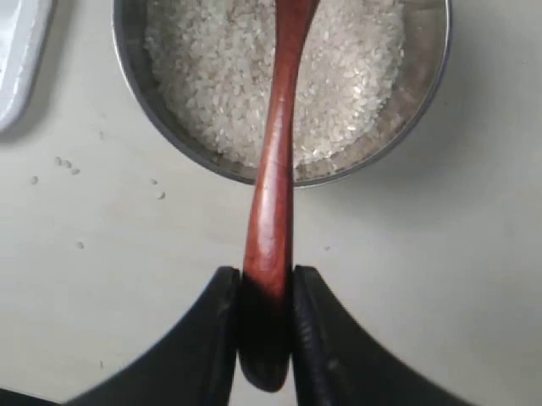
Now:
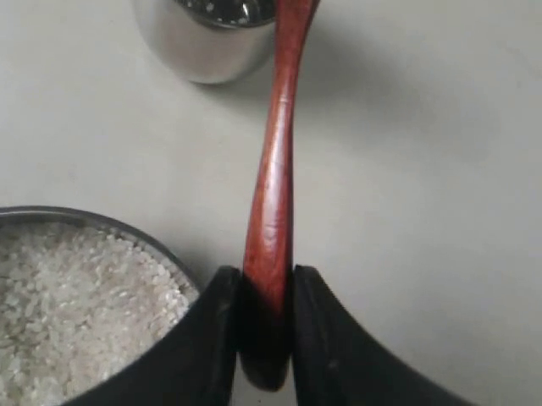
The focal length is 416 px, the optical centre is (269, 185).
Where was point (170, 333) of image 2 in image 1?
on the gripper
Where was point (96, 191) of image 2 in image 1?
out of view
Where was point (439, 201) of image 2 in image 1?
out of view
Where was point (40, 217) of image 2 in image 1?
out of view
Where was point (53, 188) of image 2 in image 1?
out of view
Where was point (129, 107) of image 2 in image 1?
out of view
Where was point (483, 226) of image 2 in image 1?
out of view
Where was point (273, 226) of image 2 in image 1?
moved
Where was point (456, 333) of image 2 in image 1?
out of view
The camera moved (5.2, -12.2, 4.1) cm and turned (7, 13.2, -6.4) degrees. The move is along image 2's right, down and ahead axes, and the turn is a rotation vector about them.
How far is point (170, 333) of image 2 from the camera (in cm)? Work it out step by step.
In image 1: it moves with the camera, so can't triangulate
Estimated depth ~ 8.1 cm
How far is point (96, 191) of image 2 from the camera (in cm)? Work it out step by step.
In image 1: out of view, so can't triangulate
Estimated depth ~ 20.8 cm
